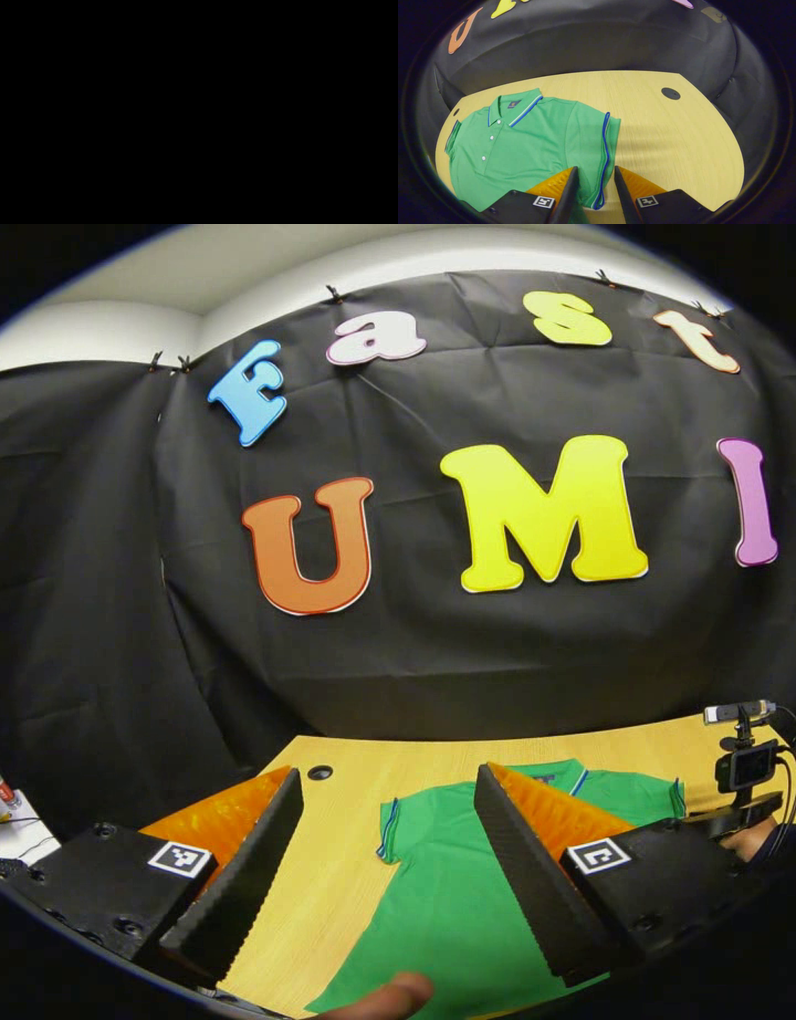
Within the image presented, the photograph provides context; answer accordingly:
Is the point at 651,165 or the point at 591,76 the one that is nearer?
the point at 651,165

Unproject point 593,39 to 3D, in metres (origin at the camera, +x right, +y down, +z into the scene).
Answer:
(-0.009, -0.240, 0.288)

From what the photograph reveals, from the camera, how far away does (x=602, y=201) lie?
10.3 cm

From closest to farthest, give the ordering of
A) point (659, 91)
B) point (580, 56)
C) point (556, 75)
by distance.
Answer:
point (659, 91)
point (580, 56)
point (556, 75)

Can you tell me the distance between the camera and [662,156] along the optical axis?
14.4cm

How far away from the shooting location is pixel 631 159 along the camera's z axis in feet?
0.483

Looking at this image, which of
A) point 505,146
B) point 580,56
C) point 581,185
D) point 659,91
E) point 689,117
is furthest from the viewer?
point 580,56

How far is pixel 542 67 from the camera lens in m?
0.348

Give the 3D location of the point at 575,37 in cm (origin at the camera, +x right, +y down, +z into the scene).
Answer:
(-6.1, -24.5, 27.7)

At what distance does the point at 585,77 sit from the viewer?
0.342 m

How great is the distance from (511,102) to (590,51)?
0.283 m

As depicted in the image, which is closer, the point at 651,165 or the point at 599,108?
the point at 651,165

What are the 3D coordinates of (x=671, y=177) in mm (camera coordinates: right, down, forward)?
(102, 100, 115)

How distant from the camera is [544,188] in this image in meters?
0.079

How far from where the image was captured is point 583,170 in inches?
5.52

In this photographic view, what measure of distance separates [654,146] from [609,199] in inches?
4.24

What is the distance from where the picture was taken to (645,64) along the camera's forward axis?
0.364 meters

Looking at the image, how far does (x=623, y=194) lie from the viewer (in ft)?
0.251

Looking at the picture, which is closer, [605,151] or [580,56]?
[605,151]

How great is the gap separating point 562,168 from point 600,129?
9.0 centimetres

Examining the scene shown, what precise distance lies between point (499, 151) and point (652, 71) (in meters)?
0.509

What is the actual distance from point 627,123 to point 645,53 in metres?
0.289

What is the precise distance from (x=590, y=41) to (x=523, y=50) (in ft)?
0.707
